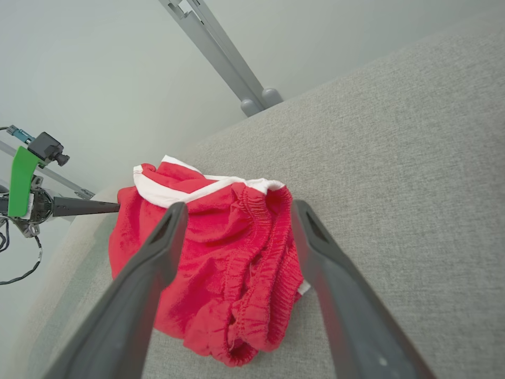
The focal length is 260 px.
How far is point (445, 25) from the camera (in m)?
0.444
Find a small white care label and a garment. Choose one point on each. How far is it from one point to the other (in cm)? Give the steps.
Small white care label: at (27, 216), depth ≈ 31.9 cm
Garment: at (230, 296), depth ≈ 17.0 cm
Offset across the image ≈ 25.5 cm
Depth offset = 31.9 − 17.0 = 14.9 cm
Total distance = √(offset across the image² + depth offset²) = √(25.5² + 14.9²) = 29.5 cm
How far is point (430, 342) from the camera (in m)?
0.122
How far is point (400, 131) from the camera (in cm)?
19.5
